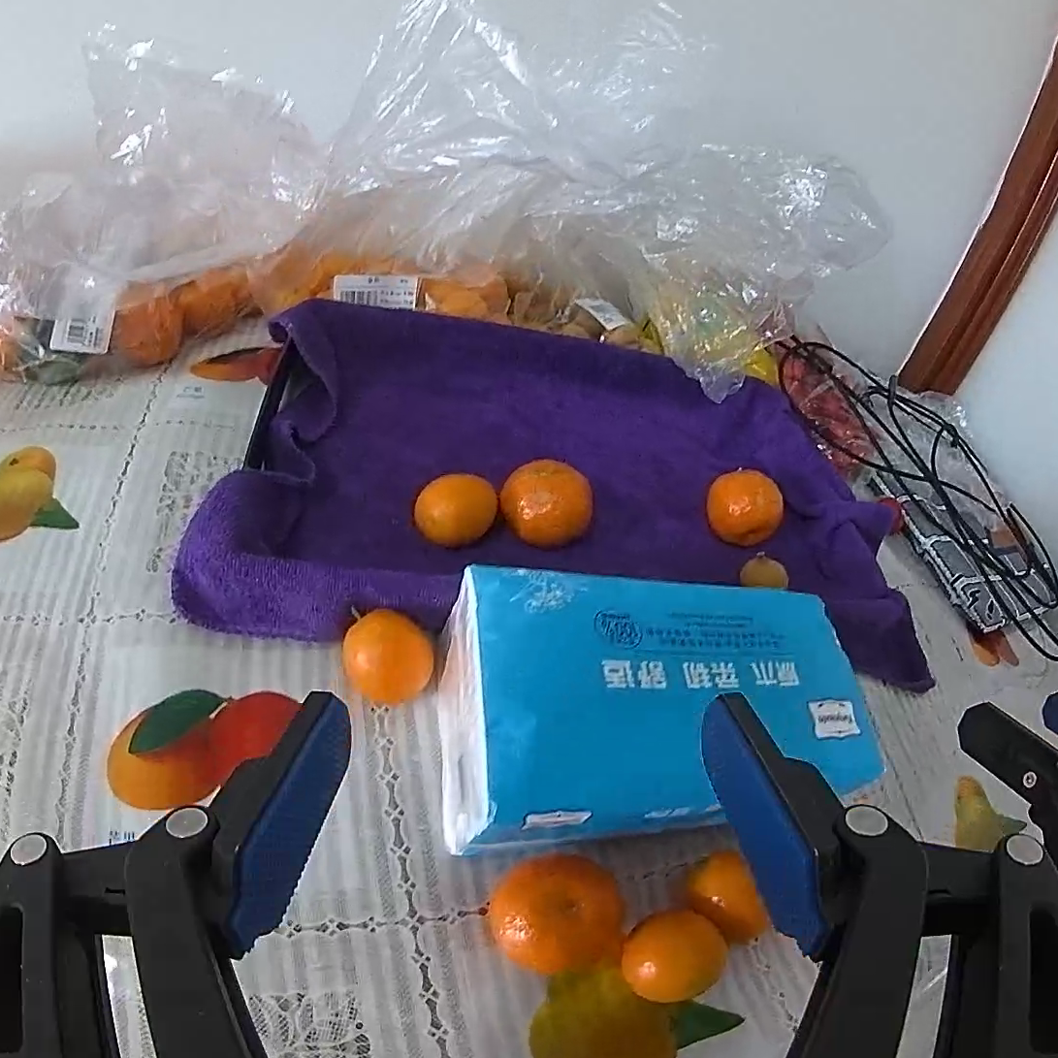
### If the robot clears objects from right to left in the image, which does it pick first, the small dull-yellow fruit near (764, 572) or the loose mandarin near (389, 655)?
The small dull-yellow fruit

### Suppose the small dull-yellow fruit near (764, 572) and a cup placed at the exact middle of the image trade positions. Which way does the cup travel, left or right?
Right

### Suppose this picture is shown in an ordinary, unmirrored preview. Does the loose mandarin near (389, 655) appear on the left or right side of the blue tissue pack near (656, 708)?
Left

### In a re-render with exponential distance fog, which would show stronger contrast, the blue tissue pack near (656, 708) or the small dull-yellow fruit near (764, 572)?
The blue tissue pack

